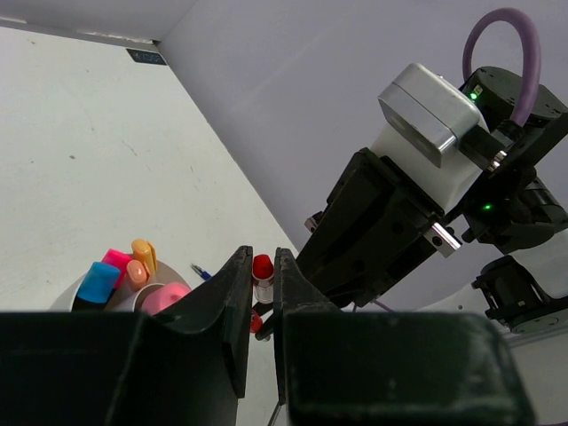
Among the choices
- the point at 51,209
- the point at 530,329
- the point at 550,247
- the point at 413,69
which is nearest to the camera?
the point at 413,69

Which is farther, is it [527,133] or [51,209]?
[51,209]

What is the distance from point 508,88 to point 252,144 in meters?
0.692

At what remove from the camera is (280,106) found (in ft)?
2.672

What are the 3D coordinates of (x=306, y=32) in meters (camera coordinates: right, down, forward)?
(0.063, -0.395, 0.745)

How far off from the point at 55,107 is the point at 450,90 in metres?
0.537

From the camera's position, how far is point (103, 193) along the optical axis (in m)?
0.493

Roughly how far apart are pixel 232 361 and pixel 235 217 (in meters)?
0.653

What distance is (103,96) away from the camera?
0.588 m

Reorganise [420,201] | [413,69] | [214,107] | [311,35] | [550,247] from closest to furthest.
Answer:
[413,69] < [420,201] < [550,247] < [311,35] < [214,107]

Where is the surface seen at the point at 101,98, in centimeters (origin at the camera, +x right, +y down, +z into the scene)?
(-29.7, -20.0, 58.4)

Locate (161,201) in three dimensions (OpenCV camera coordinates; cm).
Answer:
(-19.2, -2.5, 57.6)

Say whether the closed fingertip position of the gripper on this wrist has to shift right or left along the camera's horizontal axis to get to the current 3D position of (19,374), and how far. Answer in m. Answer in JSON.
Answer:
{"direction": "left", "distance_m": 0.018}

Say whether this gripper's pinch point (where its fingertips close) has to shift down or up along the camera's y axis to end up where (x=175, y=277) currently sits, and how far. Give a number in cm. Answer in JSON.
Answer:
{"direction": "down", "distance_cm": 5.4}

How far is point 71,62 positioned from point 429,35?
0.650 meters

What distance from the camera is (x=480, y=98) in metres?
0.208

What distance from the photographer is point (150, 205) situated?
21.72 inches

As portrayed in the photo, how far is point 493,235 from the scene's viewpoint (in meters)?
0.277

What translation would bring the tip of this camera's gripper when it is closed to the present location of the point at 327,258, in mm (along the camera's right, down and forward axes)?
(36, 10, 68)

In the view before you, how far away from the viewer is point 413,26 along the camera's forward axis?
675 mm

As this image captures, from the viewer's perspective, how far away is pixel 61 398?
30 mm

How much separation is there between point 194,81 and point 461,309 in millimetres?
757

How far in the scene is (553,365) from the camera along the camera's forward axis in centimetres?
72.6

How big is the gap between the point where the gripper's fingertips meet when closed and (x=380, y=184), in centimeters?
8.8

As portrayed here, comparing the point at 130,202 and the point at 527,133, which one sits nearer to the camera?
the point at 527,133

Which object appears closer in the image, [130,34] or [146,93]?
[146,93]

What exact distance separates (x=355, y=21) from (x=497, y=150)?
67.0 centimetres
